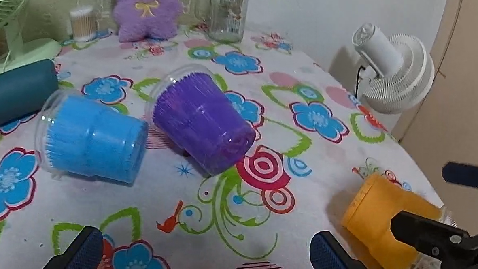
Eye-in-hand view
1. Is the blue cup seen at (82,137) on the right-hand or left-hand side of the purple cup seen at (188,106) in this picture?
left
2. Does the purple cup seen at (188,106) have a width larger than 9 cm? Reply YES or NO.
NO
